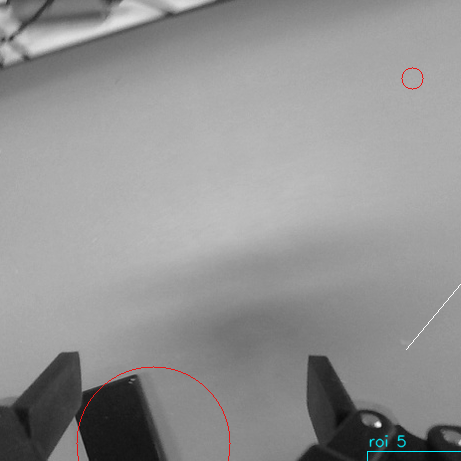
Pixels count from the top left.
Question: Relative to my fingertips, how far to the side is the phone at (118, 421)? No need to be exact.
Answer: 9 cm to the left

